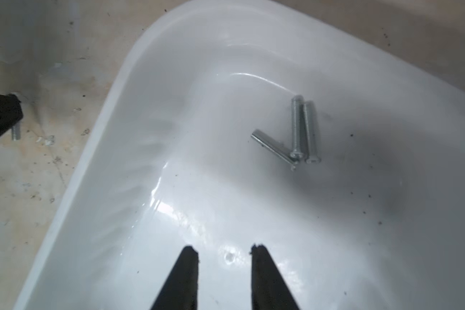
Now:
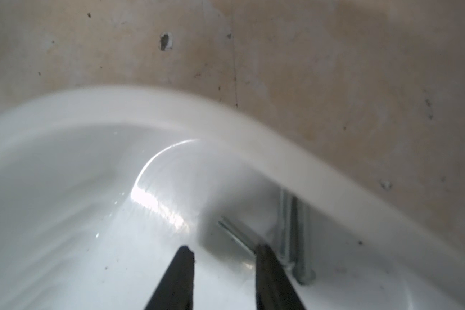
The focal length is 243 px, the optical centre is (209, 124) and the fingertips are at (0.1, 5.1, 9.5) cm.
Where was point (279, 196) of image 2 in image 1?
[292, 108]
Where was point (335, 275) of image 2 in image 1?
[335, 162]
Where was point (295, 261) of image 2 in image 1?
[304, 153]
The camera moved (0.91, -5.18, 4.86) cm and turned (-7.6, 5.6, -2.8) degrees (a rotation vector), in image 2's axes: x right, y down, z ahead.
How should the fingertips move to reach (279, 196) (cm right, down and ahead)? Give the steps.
Match in image 1: (292, 108)
Lens distortion: small
Without the rotation = (292, 108) rotated by (7.6, -5.6, 2.8) degrees = (269, 80)
Shift in y = 80 - 196 = -116 px
Pixels from centre = 80 - 124 = -44 px
Depth = (focal length * move down - pixels from centre * move ahead) / shift = (243 * (-5.18) - (-44) * 4.86) / (-116) = (-1258.74 - (-213.84)) / (-116) = -1044.9 / (-116) = 9.0 cm
Right of the camera: about 2.6 cm
Down from the camera: about 2.5 cm
From the fingertips = (right, down, depth) - fingertips = (2.6, 2.5, 9.0) - (0.1, 5.1, 9.5) = (2.5, -2.6, -0.5) cm
Is that point where the fingertips would close? no
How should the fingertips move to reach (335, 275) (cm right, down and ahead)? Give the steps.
Match in image 1: (335, 162)
Lens distortion: small
Without the rotation = (335, 162) rotated by (7.6, -5.6, 2.8) degrees = (304, 134)
Shift in y = 134 - 275 = -141 px
Pixels from centre = 134 - 124 = 10 px
Depth = (focal length * move down - pixels from centre * move ahead) / shift = (243 * (-5.18) - 10 * 4.86) / (-141) = (-1258.74 - 48.6) / (-141) = -1307.34 / (-141) = 9.3 cm
Right of the camera: about 4.8 cm
Down from the camera: about 5.4 cm
From the fingertips = (right, down, depth) - fingertips = (4.8, 5.4, 9.3) - (0.1, 5.1, 9.5) = (4.7, 0.3, -0.2) cm
Is that point where the fingertips would close? maybe
